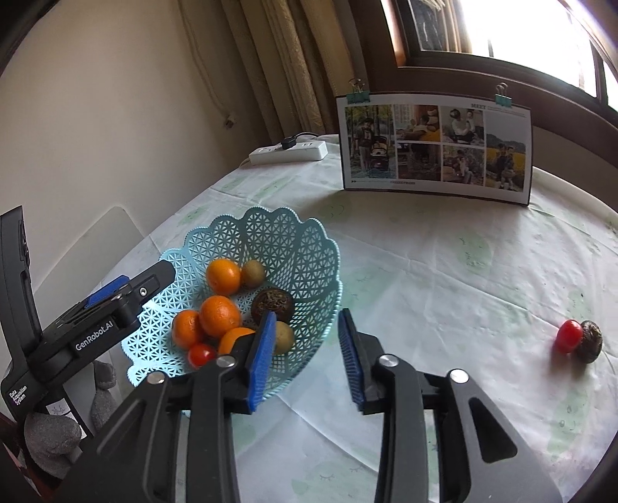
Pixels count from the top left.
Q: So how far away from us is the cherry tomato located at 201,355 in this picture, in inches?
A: It's about 6.9 in away.
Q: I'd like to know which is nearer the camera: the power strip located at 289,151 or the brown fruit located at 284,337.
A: Looks like the brown fruit.
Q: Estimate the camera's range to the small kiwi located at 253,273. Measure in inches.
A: The depth is 9.2 in.
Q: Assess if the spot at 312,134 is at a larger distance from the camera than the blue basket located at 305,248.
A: yes
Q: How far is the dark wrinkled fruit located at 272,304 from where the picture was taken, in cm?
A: 19.5 cm or so.
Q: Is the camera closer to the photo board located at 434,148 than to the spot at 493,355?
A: no
